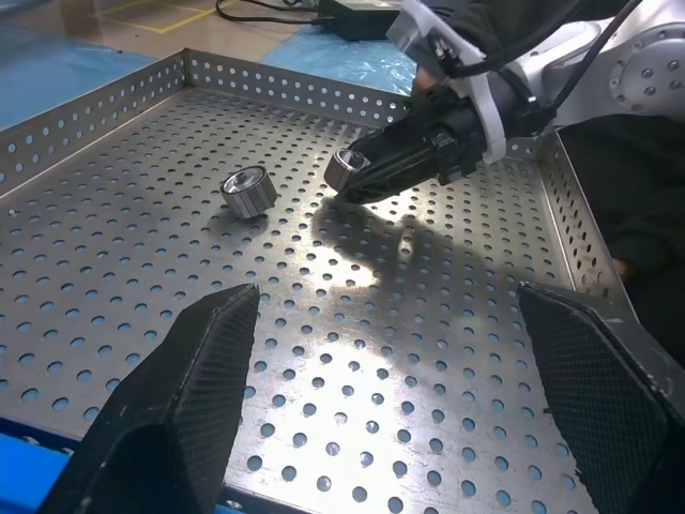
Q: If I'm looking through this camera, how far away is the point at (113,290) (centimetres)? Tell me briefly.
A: In camera coordinates, the point at (113,290) has a depth of 24.1 cm.
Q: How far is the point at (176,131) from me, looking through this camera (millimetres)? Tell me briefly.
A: The distance from the camera to the point at (176,131) is 401 mm.
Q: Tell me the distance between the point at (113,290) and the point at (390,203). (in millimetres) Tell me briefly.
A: The real-world distance between the point at (113,290) and the point at (390,203) is approximately 209 mm.
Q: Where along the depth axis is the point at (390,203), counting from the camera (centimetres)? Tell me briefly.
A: The camera is separated from the point at (390,203) by 34.5 cm.
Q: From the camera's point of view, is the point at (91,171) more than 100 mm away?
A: yes
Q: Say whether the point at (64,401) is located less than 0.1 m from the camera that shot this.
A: no
